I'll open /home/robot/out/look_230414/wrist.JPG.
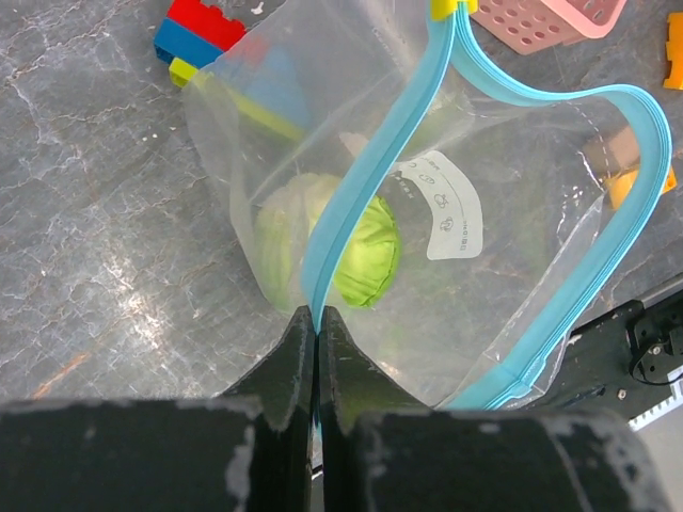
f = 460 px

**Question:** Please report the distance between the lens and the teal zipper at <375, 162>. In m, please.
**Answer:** 0.118 m

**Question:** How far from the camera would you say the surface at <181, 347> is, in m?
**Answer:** 0.340 m

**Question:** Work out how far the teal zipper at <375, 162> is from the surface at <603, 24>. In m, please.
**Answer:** 0.300 m

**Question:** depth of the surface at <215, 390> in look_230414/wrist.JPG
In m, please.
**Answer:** 0.351 m

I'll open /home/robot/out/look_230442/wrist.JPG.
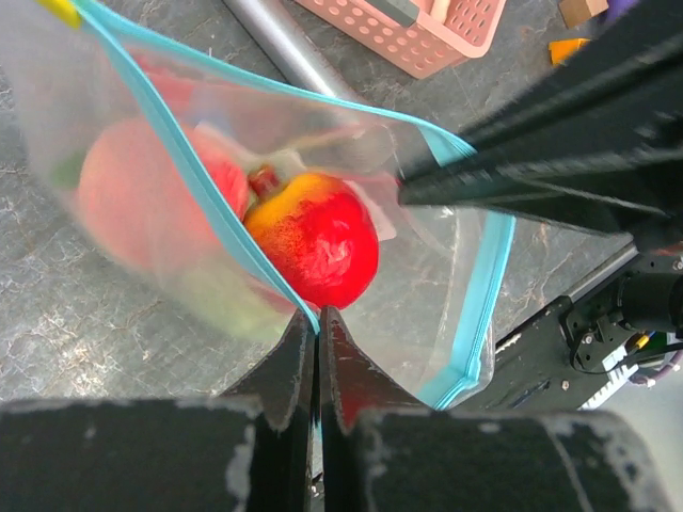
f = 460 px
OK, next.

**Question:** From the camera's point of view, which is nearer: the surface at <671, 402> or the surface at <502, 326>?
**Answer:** The surface at <502, 326>

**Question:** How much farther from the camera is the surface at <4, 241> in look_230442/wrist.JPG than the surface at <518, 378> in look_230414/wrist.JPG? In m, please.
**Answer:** 0.113 m

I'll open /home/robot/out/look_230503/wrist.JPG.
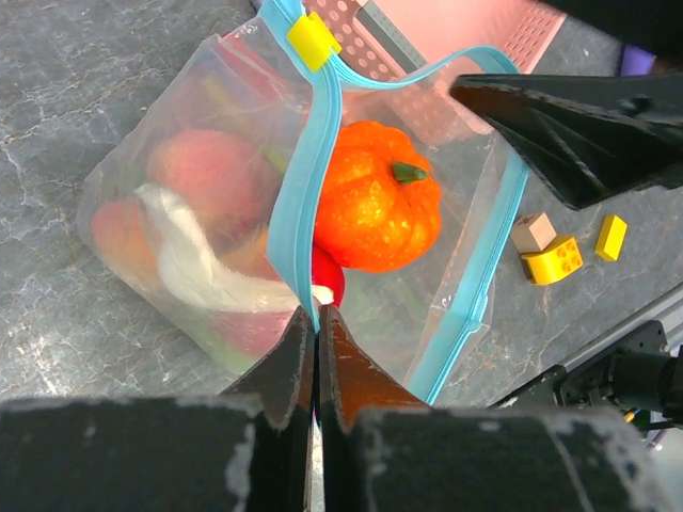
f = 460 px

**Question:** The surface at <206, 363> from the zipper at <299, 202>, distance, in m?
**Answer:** 0.258 m

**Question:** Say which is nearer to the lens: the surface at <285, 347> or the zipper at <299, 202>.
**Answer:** The surface at <285, 347>

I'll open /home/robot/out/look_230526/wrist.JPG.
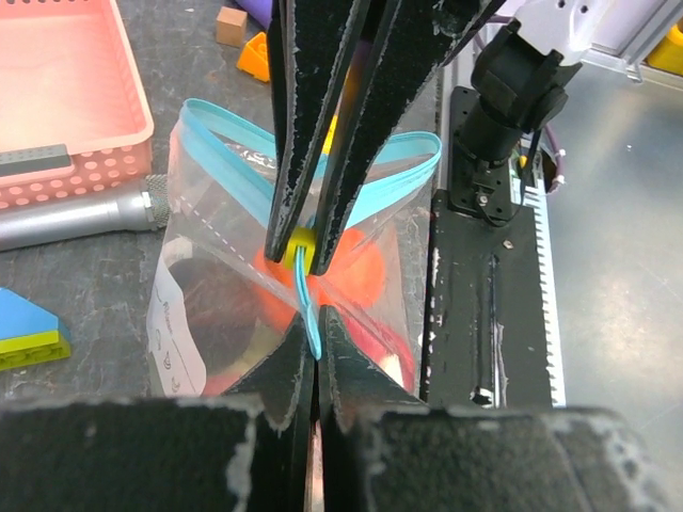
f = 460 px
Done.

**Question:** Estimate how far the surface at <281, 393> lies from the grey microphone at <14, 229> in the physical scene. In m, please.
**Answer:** 0.364 m

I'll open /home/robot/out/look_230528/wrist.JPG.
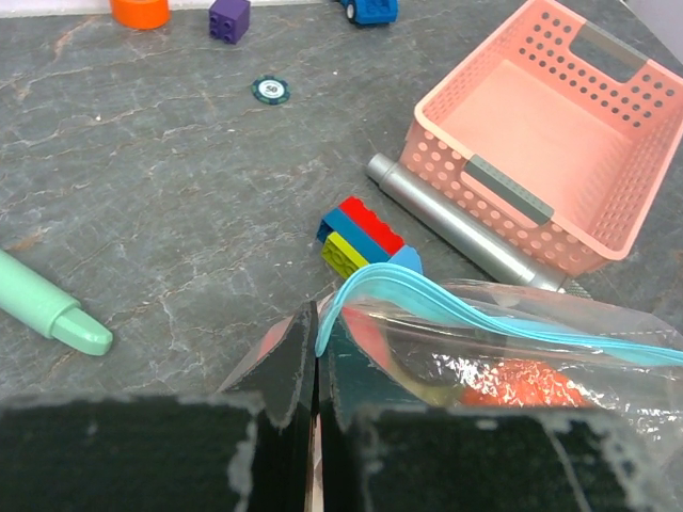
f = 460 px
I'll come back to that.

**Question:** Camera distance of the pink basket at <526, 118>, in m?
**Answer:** 0.549 m

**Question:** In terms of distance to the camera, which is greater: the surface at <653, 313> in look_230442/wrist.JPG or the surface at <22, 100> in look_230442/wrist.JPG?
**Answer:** The surface at <653, 313> in look_230442/wrist.JPG

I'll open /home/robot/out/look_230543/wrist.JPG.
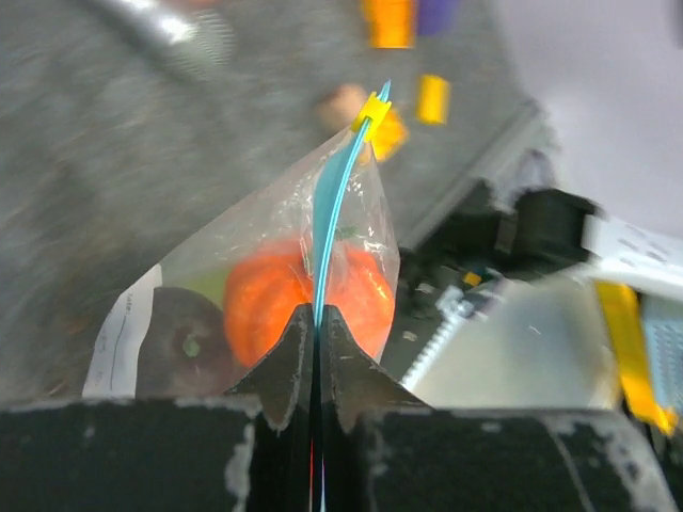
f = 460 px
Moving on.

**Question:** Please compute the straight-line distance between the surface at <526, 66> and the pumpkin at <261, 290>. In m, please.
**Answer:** 0.649 m

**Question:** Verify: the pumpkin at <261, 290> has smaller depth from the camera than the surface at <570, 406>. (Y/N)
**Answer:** Y

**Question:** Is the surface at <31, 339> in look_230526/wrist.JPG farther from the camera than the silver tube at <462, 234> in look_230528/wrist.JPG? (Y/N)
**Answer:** N

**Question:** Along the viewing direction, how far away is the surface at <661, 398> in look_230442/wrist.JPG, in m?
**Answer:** 0.561 m

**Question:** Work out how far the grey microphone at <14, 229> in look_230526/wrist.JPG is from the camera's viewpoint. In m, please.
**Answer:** 0.348 m

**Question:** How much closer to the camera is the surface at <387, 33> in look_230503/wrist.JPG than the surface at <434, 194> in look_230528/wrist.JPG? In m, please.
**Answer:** 0.084 m

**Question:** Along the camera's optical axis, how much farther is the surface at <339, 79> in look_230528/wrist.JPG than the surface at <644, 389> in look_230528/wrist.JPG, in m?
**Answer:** 0.305 m

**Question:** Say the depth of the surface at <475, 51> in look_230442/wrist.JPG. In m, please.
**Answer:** 0.357 m

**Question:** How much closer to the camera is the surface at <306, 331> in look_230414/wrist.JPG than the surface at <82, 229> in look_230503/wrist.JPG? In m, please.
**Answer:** 0.193 m

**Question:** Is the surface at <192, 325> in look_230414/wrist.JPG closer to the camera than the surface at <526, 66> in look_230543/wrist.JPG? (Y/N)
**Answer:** Y

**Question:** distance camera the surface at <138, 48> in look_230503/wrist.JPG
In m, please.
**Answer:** 0.345 m

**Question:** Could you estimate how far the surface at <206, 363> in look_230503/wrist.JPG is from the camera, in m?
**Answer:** 0.353 m

